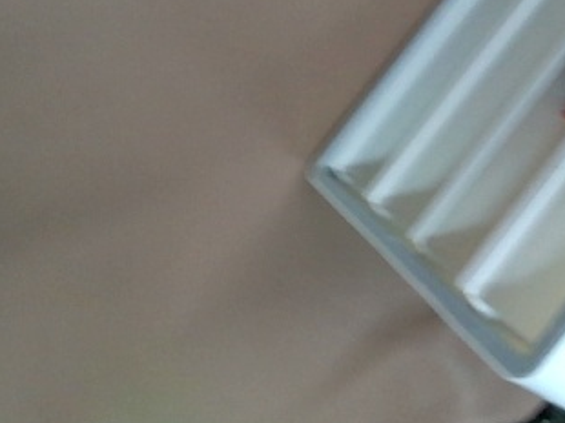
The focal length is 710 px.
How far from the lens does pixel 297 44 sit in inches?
20.99

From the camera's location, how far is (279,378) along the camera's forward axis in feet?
2.23

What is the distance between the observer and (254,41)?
52.1 centimetres

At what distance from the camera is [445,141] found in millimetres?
505

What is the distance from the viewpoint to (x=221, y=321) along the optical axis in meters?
0.62

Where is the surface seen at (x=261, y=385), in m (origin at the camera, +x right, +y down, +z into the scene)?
(-0.017, 0.161, 0.675)

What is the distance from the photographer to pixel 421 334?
72.1 cm

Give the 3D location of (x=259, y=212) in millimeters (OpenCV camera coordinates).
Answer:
(-17, 0, 589)

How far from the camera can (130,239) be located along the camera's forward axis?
561 mm

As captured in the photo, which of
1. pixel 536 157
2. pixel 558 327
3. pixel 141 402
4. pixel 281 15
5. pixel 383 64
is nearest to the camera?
pixel 558 327

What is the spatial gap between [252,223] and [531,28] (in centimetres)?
26.9

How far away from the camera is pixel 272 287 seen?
0.63m

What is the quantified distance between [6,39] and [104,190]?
0.408 ft

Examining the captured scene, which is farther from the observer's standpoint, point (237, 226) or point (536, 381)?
point (237, 226)

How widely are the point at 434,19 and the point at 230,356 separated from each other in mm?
341

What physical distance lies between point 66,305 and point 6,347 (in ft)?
0.17

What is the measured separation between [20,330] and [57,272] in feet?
0.18

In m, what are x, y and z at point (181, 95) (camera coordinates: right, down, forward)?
(-0.072, -0.084, 0.522)

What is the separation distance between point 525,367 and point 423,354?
15.22 inches

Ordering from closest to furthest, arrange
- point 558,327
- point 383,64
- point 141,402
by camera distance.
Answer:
1. point 558,327
2. point 383,64
3. point 141,402

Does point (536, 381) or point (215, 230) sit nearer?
point (536, 381)

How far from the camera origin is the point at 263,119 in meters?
0.55

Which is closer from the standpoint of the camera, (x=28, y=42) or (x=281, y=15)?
(x=28, y=42)
